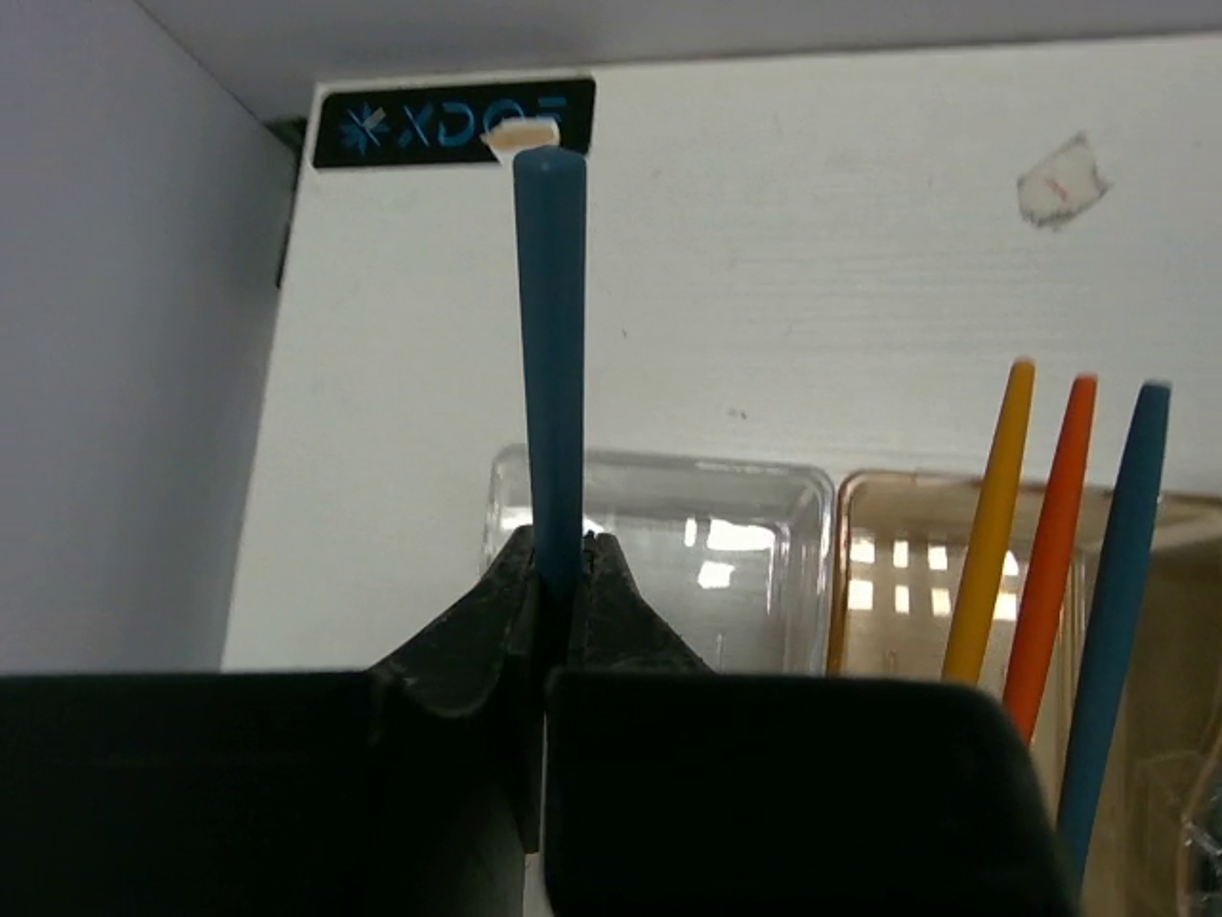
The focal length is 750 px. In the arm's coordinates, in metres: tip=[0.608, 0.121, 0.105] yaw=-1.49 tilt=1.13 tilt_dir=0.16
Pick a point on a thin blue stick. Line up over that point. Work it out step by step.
Thin blue stick: pixel (1135, 501)
Where the gripper would land: (629, 585)
Error right in the image ≈ 0.112 m
Error up in the image ≈ 0.010 m
Image right, in the arm's axes = (cos(yaw), sin(yaw)) = (cos(-1.49), sin(-1.49)) = (0.081, -0.997)
Image up, in the arm's axes = (-sin(yaw), cos(yaw)) = (0.997, 0.081)
Move = error right · image right + error up · image up = 0.112 · (0.081, -0.997) + 0.010 · (0.997, 0.081) = (0.019, -0.111) m
New position = tip + move = (0.608, 0.121) + (0.019, -0.111) = (0.627, 0.010) m
Length of the move = √(0.019² + (-0.111)²) = 0.113 m
Lined up before moving (within 0.02 m)? 0.113 ≥ 0.02, so no
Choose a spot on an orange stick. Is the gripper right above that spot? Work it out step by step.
Orange stick: pixel (1037, 625)
Where the gripper would land: (629, 585)
Error right in the image ≈ 0.095 m
Error up in the image ≈ -0.014 m
Image right, in the arm's axes = (cos(yaw), sin(yaw)) = (cos(-1.49), sin(-1.49)) = (0.081, -0.997)
Image up, in the arm's axes = (-sin(yaw), cos(yaw)) = (0.997, 0.081)
Move = error right · image right + error up · image up = 0.095 · (0.081, -0.997) + (-0.014) · (0.997, 0.081) = (-0.006, -0.096) m
New position = tip + move = (0.608, 0.121) + (-0.006, -0.096) = (0.602, 0.025) m
Length of the move = √((-0.006)² + (-0.096)²) = 0.096 m
Lined up (within 0.02 m)? 0.096 ≥ 0.02, so no
